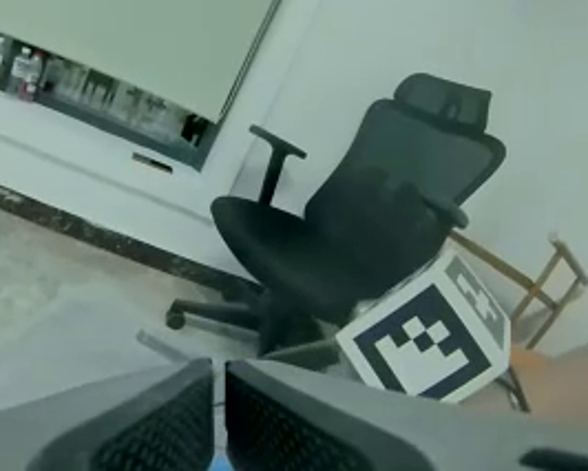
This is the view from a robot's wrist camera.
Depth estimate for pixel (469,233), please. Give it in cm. Somewhere near 136.7 cm.
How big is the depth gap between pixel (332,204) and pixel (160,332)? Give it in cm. It's 25.3 cm farther away.
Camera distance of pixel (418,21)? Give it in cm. Depth: 113.4 cm.
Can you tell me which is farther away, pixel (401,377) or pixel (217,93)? Pixel (217,93) is the farther one.
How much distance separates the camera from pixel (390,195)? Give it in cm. 108.2 cm, roughly.
